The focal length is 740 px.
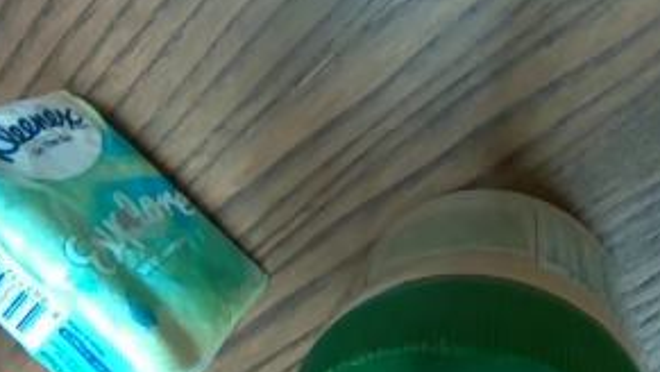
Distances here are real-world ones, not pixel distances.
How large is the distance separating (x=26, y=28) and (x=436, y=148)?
11.3 centimetres

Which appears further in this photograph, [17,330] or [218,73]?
[218,73]

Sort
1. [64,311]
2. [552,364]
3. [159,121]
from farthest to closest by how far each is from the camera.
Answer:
[159,121] > [64,311] > [552,364]

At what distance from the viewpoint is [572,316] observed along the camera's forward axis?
0.364 feet

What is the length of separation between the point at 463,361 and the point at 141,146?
12.7 centimetres

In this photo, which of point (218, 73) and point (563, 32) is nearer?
point (563, 32)

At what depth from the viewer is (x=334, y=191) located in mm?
190

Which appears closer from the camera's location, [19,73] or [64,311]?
[64,311]

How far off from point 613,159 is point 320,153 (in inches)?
2.83

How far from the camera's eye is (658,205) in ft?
0.554

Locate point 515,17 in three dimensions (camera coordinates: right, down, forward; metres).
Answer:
(0.043, -0.039, 0.167)

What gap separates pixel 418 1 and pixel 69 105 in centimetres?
9.1

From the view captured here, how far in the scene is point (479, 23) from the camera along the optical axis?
17.0 centimetres

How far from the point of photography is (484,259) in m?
0.128

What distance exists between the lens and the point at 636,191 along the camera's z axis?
0.556 ft

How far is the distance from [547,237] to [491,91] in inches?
1.73

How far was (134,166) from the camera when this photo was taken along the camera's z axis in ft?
0.623

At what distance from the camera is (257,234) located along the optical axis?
199mm

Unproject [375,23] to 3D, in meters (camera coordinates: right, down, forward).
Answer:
(0.011, -0.039, 0.176)

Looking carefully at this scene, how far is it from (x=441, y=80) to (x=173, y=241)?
7.5 centimetres

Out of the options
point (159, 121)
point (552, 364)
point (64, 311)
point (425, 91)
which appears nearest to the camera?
point (552, 364)

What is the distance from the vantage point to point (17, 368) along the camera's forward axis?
233 mm

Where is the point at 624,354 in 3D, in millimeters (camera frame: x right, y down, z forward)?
(45, 26, 108)
